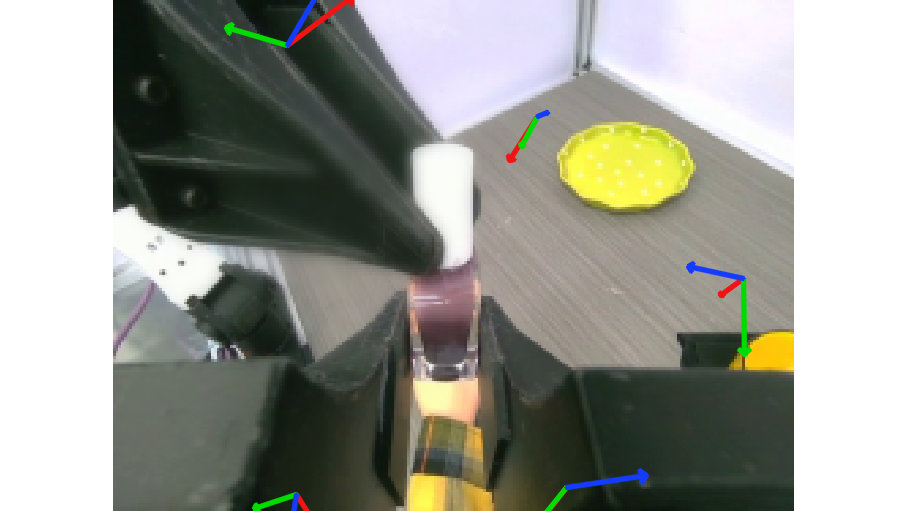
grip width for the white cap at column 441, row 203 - 14mm.
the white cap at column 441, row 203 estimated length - 32mm.
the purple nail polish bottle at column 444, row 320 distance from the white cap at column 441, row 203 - 31mm.
